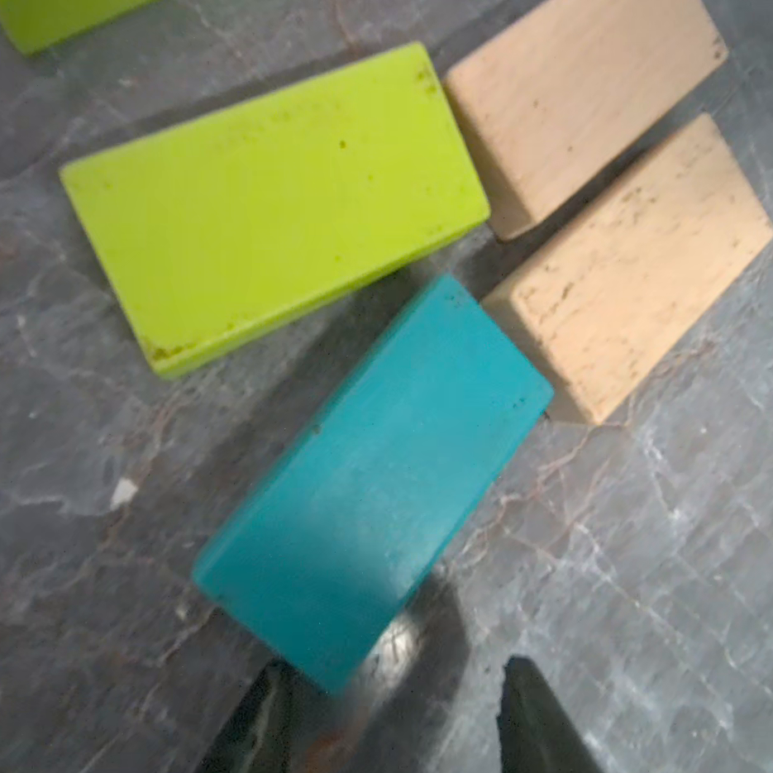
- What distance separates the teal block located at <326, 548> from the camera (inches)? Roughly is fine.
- 3 inches
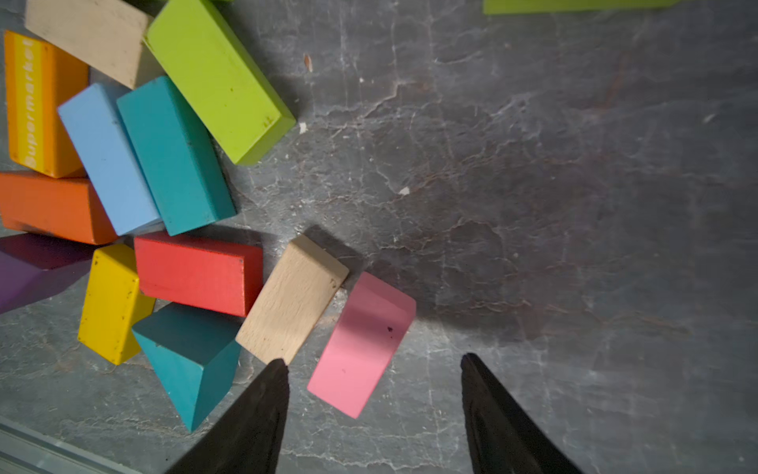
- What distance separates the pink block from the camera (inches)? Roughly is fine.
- 4 inches
